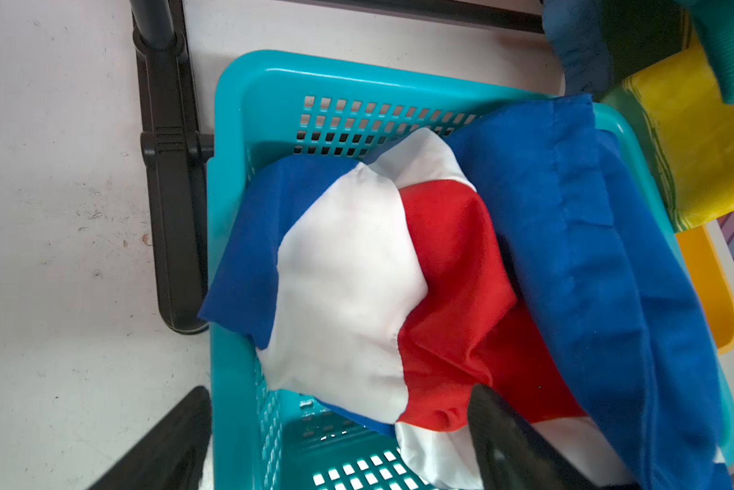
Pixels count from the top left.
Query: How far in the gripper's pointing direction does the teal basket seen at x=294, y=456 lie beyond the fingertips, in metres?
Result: approximately 0.06 metres
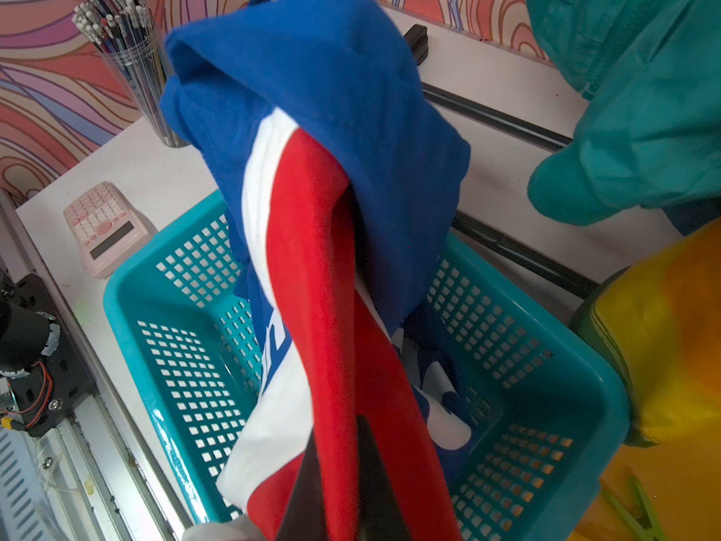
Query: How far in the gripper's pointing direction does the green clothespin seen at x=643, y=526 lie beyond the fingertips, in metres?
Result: approximately 0.08 metres
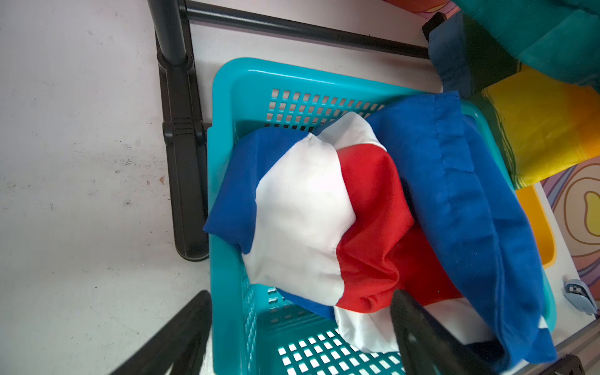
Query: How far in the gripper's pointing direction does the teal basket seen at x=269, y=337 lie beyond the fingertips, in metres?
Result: approximately 0.06 metres
